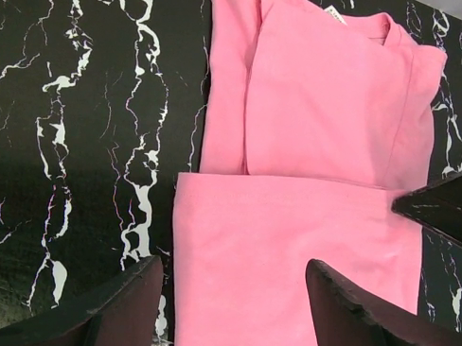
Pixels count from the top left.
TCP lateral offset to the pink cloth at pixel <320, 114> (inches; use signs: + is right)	2.9
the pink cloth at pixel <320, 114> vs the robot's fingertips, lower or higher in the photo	higher
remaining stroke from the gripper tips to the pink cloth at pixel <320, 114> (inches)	8.3
